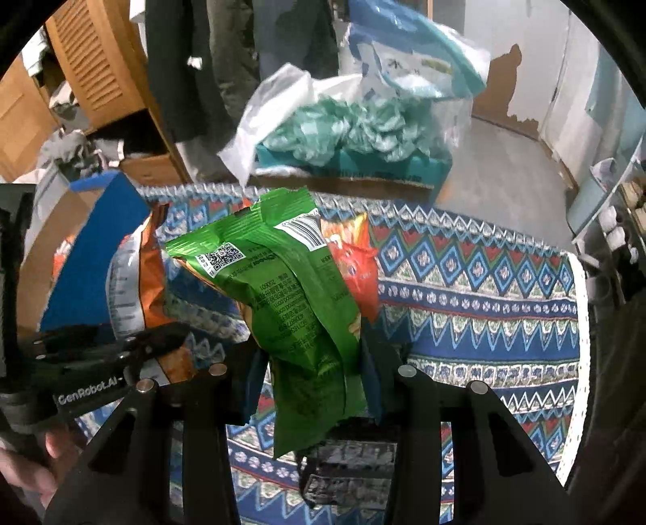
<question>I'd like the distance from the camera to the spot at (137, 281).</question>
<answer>It's about 13.1 cm away.</answer>
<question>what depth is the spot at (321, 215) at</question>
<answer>28.8 cm.</answer>
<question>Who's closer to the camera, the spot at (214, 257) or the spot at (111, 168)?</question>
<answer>I'd say the spot at (214, 257).</answer>
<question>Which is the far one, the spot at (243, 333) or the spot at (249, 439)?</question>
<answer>My answer is the spot at (243, 333).</answer>
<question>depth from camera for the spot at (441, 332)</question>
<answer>Roughly 22.6 cm from the viewpoint.</answer>
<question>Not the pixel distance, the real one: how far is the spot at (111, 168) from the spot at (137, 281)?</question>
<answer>About 108.3 cm apart.</answer>
